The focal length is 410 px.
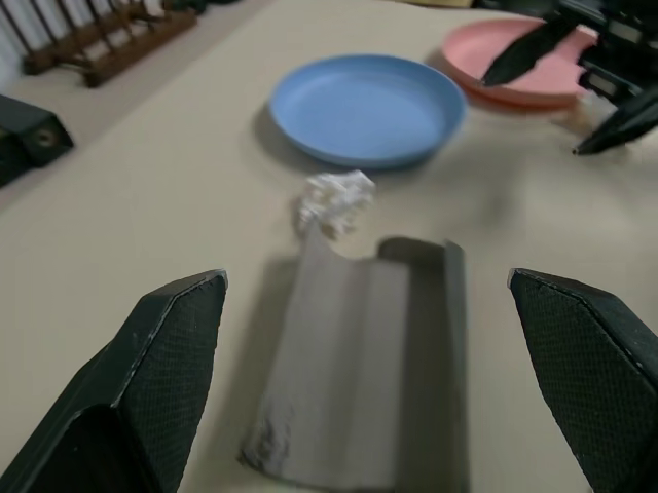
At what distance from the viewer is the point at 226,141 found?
387 mm

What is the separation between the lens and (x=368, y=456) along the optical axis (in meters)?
0.201

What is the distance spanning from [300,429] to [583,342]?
0.542 feet

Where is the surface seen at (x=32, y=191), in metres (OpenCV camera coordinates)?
(-0.263, -0.051, 0.352)

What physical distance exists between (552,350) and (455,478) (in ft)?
0.438

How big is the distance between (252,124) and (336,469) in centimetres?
32.2

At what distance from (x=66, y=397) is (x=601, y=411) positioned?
85 millimetres

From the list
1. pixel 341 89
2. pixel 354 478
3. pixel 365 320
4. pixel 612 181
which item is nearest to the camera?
pixel 354 478

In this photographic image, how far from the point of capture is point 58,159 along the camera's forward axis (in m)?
0.382

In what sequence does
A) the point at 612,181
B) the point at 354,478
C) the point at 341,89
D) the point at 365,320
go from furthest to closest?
1. the point at 341,89
2. the point at 612,181
3. the point at 365,320
4. the point at 354,478

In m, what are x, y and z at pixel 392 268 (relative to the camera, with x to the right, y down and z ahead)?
(0.042, 0.013, 0.273)

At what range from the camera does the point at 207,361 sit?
0.088 m

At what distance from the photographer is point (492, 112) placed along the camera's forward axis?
1.346ft

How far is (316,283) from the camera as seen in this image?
0.250 meters

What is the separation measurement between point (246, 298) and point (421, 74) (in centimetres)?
31.6

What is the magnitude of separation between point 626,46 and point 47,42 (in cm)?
62.0

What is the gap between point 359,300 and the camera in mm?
259

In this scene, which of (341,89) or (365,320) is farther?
(341,89)

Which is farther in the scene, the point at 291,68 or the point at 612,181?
the point at 291,68

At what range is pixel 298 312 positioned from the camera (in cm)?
22.5

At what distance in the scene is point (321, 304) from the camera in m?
0.247

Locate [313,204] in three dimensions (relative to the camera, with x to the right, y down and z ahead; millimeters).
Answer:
(-13, -33, 303)

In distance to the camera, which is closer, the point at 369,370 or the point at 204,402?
the point at 204,402
